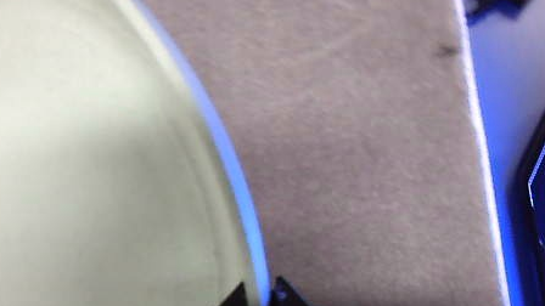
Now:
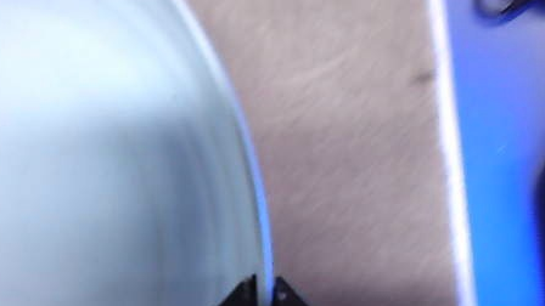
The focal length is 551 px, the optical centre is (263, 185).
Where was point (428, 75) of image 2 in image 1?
[452, 49]
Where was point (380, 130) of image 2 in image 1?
[401, 110]
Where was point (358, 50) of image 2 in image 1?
[372, 24]
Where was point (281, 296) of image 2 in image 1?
on the gripper
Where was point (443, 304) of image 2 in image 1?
[481, 295]
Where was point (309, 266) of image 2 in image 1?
[327, 262]
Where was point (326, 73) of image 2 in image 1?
[338, 50]
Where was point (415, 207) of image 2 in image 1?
[444, 191]
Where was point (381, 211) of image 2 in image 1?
[406, 198]
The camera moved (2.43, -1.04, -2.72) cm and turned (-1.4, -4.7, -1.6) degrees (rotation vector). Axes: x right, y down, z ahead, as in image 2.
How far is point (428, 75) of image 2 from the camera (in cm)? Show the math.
Same point in image 1: (452, 49)
Lens distortion: small
Without the rotation = (452, 49) rotated by (1.4, 4.7, 1.6) degrees = (510, 36)
Disparity in x = 510 - 428 = 82 px
Pixels from centre = 510 - 263 = 247 px
Depth = (focal length · move right - pixels from centre · move ahead) / disparity = (551 · 2.43 - 247 · (-2.72)) / 82 = (1338.93 - (-671.84)) / 82 = 2010.77 / 82 = 24.5 cm
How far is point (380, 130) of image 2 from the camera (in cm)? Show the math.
Same point in image 1: (401, 110)
Lens distortion: small
Without the rotation = (401, 110) rotated by (1.4, 4.7, 1.6) degrees = (453, 99)
Disparity in x = 453 - 380 = 73 px
Pixels from centre = 453 - 263 = 190 px
Depth = (focal length · move right - pixels from centre · move ahead) / disparity = (551 · 2.43 - 190 · (-2.72)) / 73 = (1338.93 - (-516.8)) / 73 = 1855.73 / 73 = 25.4 cm
